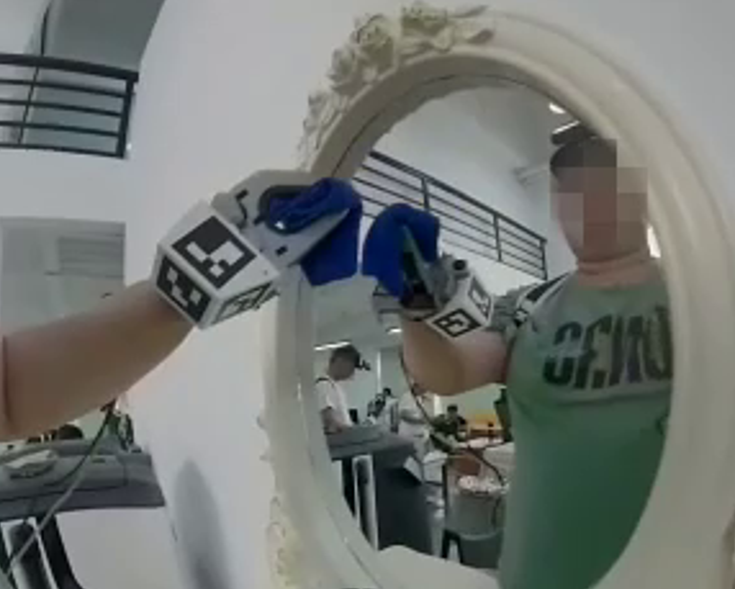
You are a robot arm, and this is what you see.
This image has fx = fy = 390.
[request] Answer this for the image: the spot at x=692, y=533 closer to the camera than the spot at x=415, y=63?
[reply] yes
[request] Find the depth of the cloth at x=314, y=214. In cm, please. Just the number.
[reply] 37.7
